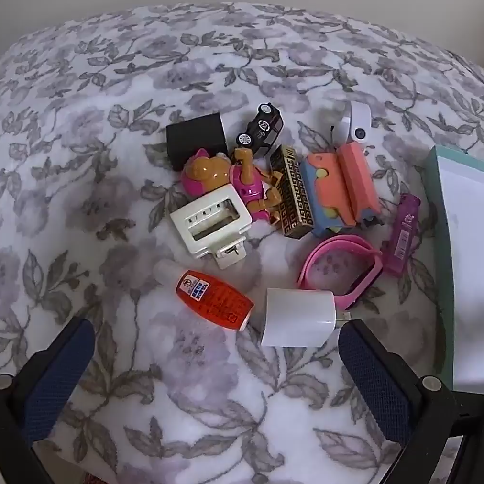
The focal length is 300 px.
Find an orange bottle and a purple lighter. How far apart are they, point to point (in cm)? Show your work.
Orange bottle: pixel (210, 297), depth ≈ 18.8 cm
Purple lighter: pixel (406, 217), depth ≈ 20.8 cm
Gap in the image plane ≈ 17.2 cm
Depth gap = 20.8 − 18.8 = 2.0 cm
Distance = √(gap in the image plane² + depth gap²) = √(17.2² + 2.0²) = 17.3 cm
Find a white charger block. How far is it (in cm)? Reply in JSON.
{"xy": [300, 318], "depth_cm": 15.7}
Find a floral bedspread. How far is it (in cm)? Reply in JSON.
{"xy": [29, 214], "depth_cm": 25.5}
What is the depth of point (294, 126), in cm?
27.2
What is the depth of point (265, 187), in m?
0.218
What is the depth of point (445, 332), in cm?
15.7
